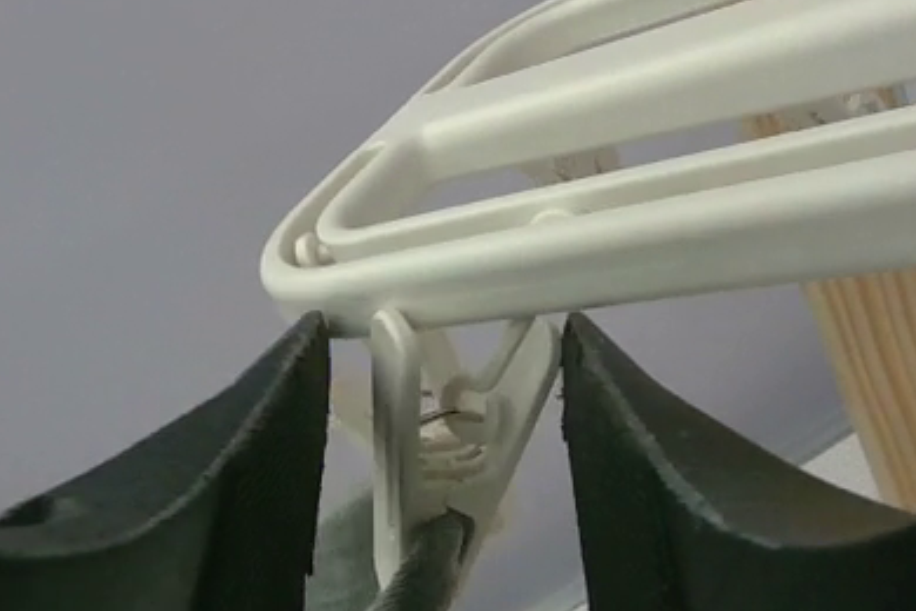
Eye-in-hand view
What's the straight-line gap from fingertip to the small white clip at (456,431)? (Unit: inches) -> Around 0.6 inches, I'd say.
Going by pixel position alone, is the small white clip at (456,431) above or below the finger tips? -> In the 2D image, the small white clip at (456,431) is below the finger tips.
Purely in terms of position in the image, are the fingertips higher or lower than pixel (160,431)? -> In the image, the fingertips appear higher than pixel (160,431).
